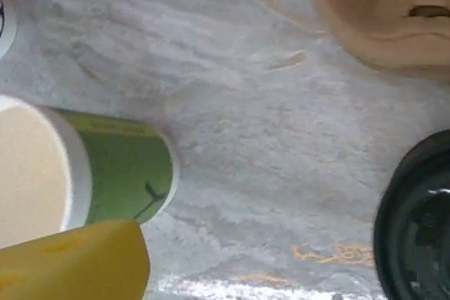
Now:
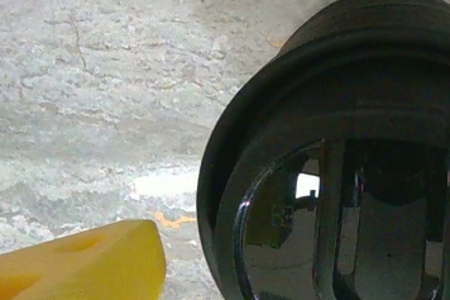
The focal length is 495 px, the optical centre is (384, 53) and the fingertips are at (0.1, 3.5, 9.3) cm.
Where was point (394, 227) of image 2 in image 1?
out of view
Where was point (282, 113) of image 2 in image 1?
[441, 170]
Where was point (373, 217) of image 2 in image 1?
out of view
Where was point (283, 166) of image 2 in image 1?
[437, 194]
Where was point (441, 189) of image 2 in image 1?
out of view
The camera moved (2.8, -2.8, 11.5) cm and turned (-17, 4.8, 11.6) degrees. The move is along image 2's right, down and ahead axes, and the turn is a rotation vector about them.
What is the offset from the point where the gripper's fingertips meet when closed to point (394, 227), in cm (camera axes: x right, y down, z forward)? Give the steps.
Same point in image 1: out of view, so can't triangulate
Depth ≈ 9.2 cm
Right of the camera = (x − centre x) × depth ÷ focal length = (394 − 384) × 9.2 ÷ 495 = 0.2 cm
Down from the camera = (y − centre y) × depth ÷ focal length = (227 − 53) × 9.2 ÷ 495 = 3.2 cm
From the fingertips = (right, down, depth) − fingertips = (0.2, 3.2, 9.2) − (0.1, 3.5, 9.3) = (0.1, -0.3, -0.1) cm
Would closing now pinch that exact spot? yes
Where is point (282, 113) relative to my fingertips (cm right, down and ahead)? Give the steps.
Same point in image 1: (441, 170)
Lens distortion: small
With the camera's turn undone = (441, 170) rotated by (17, -4.8, -11.6) degrees = (405, 12)
Shift in x = 405 − 282 = 123 px
Pixels from centre = 405 − 384 = 21 px
Depth = (focal length × move right − pixels from centre × move ahead) ÷ shift = (495 × 2.8 − 21 × 11.5) ÷ 123 = (1386 − 241.5) ÷ 123 = 1144.5 ÷ 123 = 9.3 cm
Right of the camera = (x − centre x) × depth ÷ focal length = (282 − 384) × 9.3 ÷ 495 = -1.9 cm
Down from the camera = (y − centre y) × depth ÷ focal length = (113 − 53) × 9.3 ÷ 495 = 1.1 cm
From the fingertips = (right, down, depth) − fingertips = (-1.9, 1.1, 9.3) − (0.1, 3.5, 9.3) = (-2.0, -2.4, 0.0) cm
Would closing now pinch that exact spot? no
